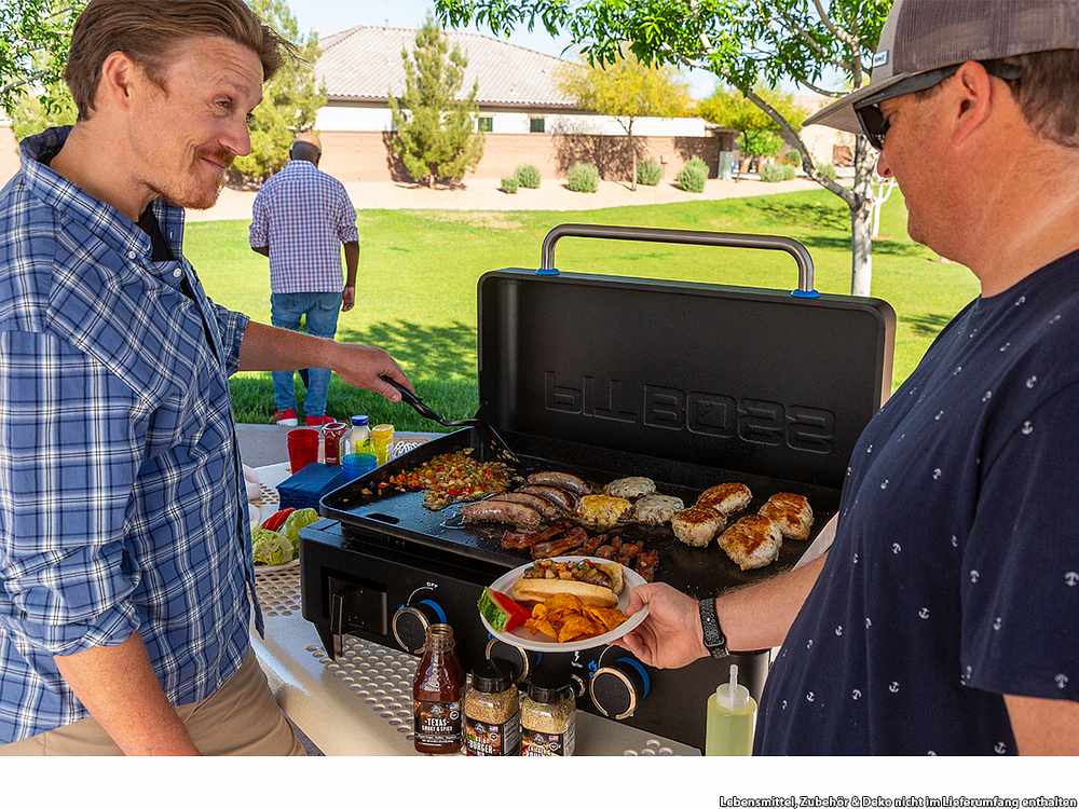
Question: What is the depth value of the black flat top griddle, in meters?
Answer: About 2.29 m

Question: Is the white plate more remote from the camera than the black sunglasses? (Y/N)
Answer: Y

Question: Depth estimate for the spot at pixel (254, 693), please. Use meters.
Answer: About 2.02 m

